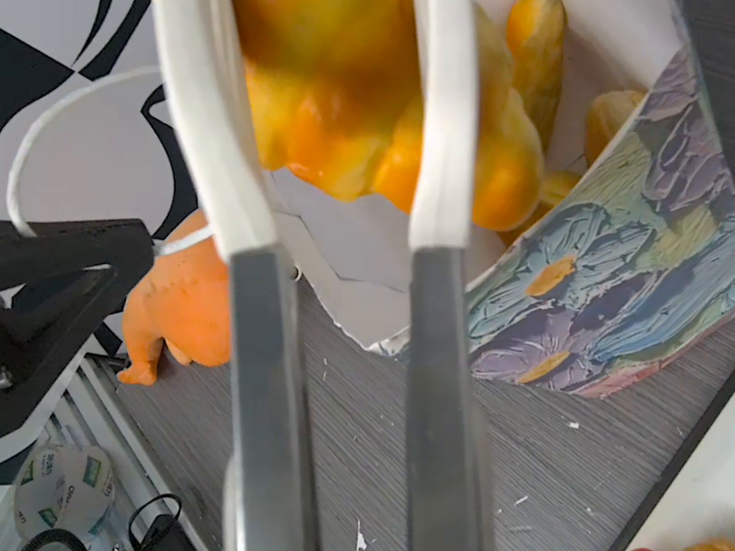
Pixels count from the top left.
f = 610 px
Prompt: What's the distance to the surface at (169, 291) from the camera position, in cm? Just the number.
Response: 49.6

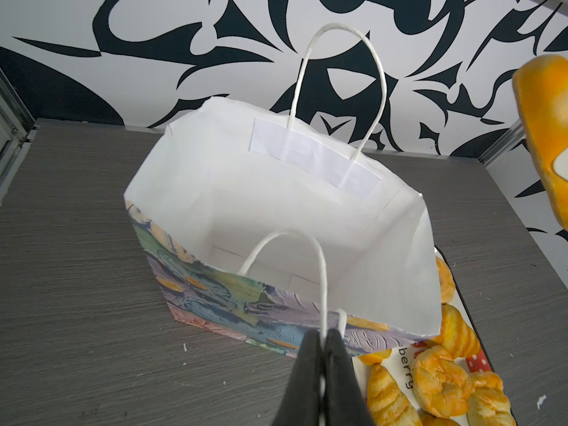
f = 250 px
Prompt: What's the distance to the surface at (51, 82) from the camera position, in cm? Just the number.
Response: 48.5

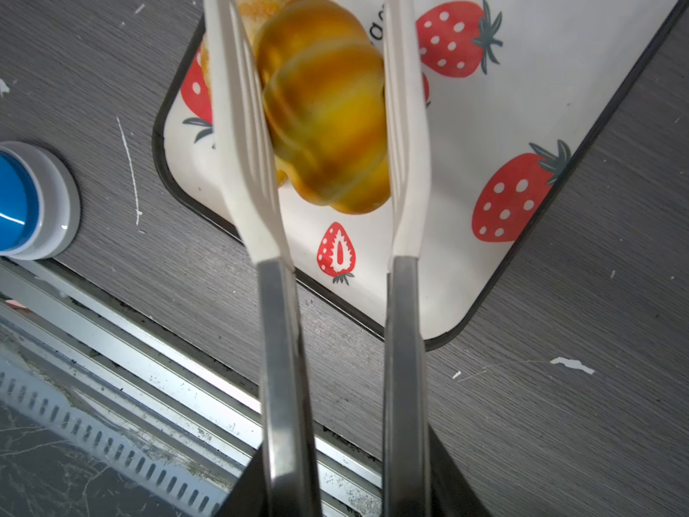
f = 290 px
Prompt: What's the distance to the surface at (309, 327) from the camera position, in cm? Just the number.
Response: 24.0

